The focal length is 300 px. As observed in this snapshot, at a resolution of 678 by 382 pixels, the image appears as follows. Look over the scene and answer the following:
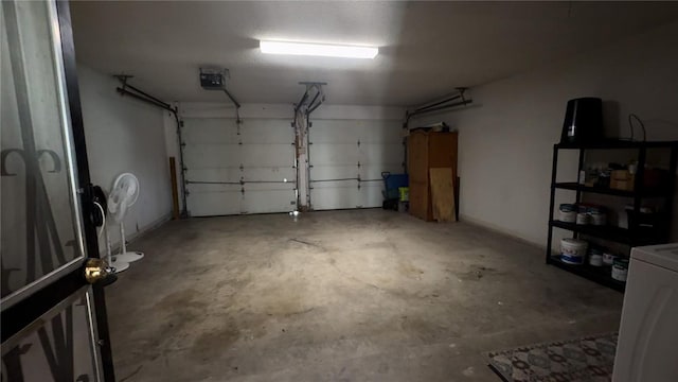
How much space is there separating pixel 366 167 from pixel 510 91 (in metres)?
3.47

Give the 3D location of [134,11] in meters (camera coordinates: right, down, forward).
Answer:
(-1.52, -1.33, 2.21)

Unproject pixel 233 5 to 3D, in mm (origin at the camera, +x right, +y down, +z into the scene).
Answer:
(-753, -1321, 2133)

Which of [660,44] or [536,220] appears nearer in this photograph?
[660,44]

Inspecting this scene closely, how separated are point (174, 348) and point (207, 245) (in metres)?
2.49

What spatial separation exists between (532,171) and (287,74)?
360 cm

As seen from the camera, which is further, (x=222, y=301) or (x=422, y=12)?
(x=222, y=301)

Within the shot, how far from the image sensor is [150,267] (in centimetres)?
351

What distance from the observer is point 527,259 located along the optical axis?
11.8 ft

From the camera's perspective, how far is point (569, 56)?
343cm

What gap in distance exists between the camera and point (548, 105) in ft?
12.4

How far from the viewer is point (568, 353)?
1.92m

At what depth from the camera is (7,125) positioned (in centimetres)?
75

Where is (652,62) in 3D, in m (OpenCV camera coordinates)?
(2.86, -1.18, 2.73)

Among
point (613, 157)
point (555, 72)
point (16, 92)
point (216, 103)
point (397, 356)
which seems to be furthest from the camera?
point (216, 103)

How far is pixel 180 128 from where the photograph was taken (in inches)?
246

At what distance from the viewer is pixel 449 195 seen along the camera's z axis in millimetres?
5664

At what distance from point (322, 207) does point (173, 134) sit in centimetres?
355

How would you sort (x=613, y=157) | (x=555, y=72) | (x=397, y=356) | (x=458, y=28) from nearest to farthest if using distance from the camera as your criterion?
(x=397, y=356) → (x=458, y=28) → (x=613, y=157) → (x=555, y=72)

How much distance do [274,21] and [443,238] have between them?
368 cm

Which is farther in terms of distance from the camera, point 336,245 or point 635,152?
point 336,245

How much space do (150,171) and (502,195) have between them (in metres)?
6.00

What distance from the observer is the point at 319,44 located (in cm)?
294
